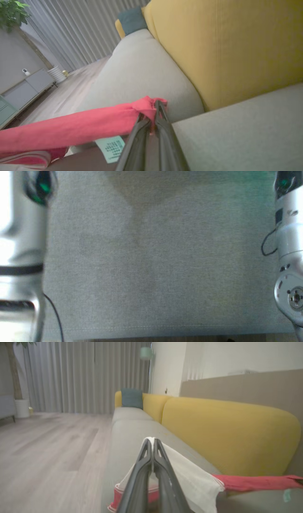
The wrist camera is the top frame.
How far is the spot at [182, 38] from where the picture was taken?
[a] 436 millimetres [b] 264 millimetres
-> a
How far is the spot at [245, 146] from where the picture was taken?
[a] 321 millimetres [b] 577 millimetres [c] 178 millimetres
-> c
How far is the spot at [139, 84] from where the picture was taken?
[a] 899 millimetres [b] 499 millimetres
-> b
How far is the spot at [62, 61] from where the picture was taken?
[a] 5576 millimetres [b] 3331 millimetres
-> b
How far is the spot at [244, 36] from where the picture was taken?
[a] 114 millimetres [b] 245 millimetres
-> b
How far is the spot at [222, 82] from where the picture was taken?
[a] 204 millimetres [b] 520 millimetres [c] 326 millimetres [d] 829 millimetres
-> c
